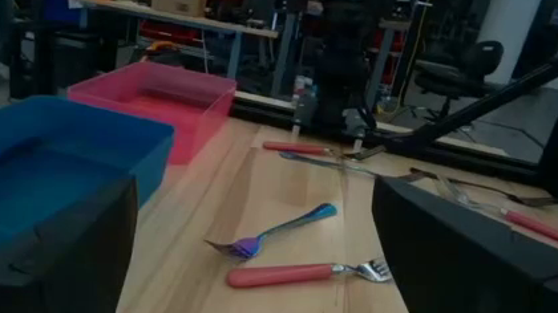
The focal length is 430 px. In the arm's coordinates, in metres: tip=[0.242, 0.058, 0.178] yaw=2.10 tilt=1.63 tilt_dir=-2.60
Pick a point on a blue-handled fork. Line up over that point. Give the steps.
Blue-handled fork: at (246, 247)
Going straight down, the gripper lands: below the image
Error right in the image ~ 0.037 m
Error up in the image ~ 0.256 m
Image right, in the arm's axes = (cos(yaw), sin(yaw)) = (cos(2.10), sin(2.10)) = (-0.505, 0.863)
Image up, in the arm's axes = (-sin(yaw), cos(yaw)) = (-0.863, -0.505)
Move = error right * image right + error up * image up = 0.037 * (-0.505, 0.863) + 0.256 * (-0.863, -0.505) = (-0.240, -0.097) m
New position = tip + move = (0.242, 0.058) + (-0.240, -0.097) = (0.002, -0.039) m
Distance to move = sqrt((-0.240)**2 + (-0.097)**2) = 0.259 m
Already lined up (within 0.02 m)? 0.259 >= 0.02, so no
